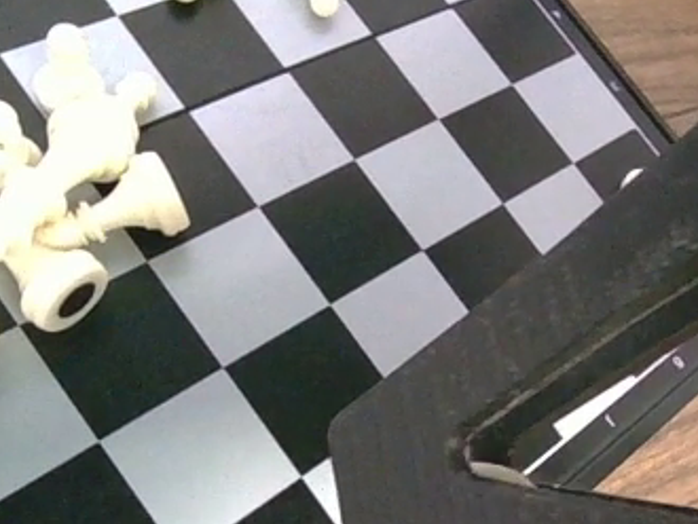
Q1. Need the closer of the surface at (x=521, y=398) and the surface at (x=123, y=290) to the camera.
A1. The surface at (x=521, y=398)

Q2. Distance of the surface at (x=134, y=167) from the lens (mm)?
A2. Roughly 199 millimeters

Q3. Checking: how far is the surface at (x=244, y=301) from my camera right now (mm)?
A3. Roughly 208 millimeters

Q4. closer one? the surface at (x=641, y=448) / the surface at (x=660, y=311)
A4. The surface at (x=660, y=311)

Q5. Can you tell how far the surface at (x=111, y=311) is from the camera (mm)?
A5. Roughly 199 millimeters

